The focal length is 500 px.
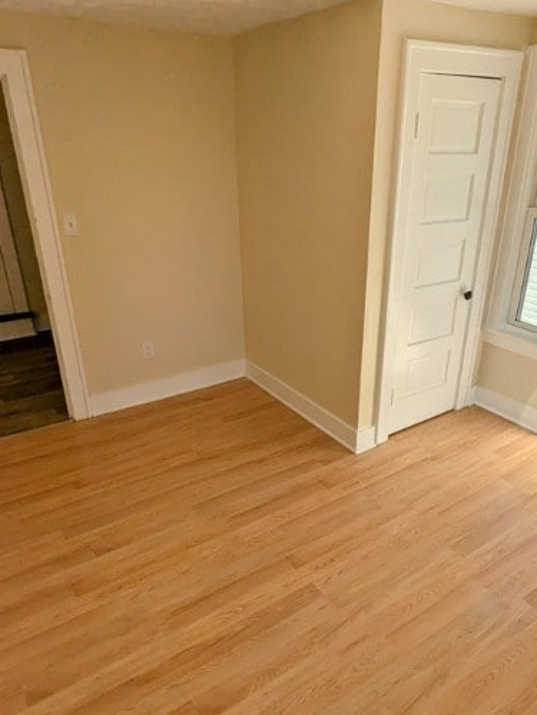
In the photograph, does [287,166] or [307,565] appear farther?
[287,166]

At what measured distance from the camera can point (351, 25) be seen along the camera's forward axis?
239 cm

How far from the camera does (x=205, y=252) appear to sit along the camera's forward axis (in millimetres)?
3687

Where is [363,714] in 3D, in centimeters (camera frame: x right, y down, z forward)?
(32, 120, 163)

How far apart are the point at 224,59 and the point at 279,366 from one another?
203cm

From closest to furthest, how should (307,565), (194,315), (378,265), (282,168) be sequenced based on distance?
1. (307,565)
2. (378,265)
3. (282,168)
4. (194,315)

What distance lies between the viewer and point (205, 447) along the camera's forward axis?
3.17 meters

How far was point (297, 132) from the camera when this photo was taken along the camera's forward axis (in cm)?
293

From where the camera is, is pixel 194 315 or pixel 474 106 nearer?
pixel 474 106

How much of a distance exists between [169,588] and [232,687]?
540 millimetres

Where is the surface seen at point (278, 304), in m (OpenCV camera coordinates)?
(0.08, -0.36, 3.51)

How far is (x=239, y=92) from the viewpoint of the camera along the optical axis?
339 centimetres

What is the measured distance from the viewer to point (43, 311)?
16.5ft

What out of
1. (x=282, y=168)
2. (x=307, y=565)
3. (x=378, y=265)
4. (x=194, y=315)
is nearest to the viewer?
(x=307, y=565)

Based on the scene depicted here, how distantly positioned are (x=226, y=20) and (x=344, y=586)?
2954mm

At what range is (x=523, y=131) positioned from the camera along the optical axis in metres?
2.84

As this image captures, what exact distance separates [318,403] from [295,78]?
1.91 meters

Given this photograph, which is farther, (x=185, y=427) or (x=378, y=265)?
(x=185, y=427)

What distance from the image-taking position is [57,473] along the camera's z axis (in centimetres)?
296

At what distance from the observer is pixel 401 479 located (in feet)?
9.15

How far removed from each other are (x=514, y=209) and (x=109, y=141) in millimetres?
2477

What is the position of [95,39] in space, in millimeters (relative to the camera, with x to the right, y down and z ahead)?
(-945, -1755, 2947)

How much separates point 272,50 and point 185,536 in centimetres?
272
